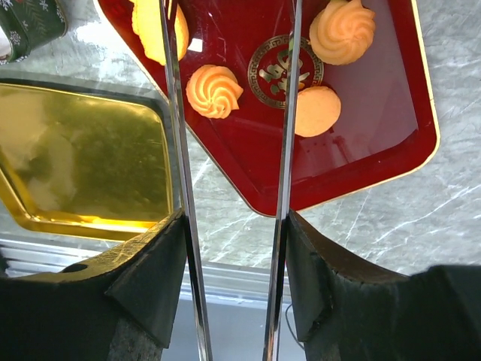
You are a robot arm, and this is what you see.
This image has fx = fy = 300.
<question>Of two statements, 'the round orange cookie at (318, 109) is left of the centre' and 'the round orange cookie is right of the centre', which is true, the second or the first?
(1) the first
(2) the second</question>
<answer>(2)</answer>
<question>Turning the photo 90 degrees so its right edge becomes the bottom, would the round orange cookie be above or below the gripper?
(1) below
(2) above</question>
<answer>(1)</answer>
